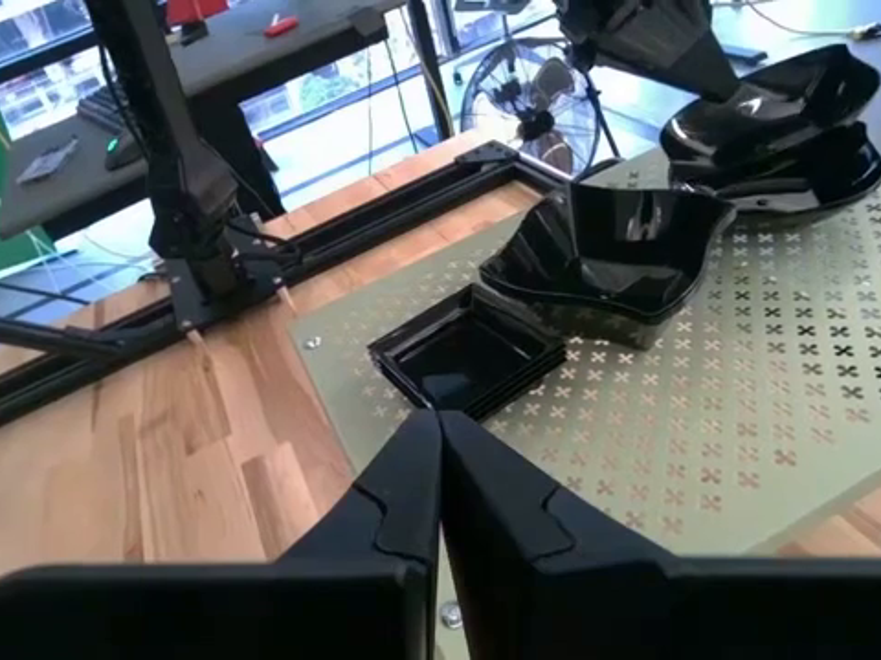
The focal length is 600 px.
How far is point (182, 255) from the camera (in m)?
0.62
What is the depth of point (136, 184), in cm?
97.1
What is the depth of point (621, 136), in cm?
262.0
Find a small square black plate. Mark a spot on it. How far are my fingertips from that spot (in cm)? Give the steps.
Where the fingertips would meet: pixel (446, 432), depth ~ 10.9 cm
Small square black plate: pixel (468, 354), depth ~ 26.3 cm
Forward = object depth - fingertip depth = 26.3 - 10.9 = 15.4 cm
Right of the fingertips ~ 2.5 cm
Down from the fingertips ~ -0.8 cm
Straight-line distance = sqrt(forward**2 + right**2 + down**2) = sqrt(15.4**2 + 2.5**2 + (-0.8)**2) = 15.6 cm
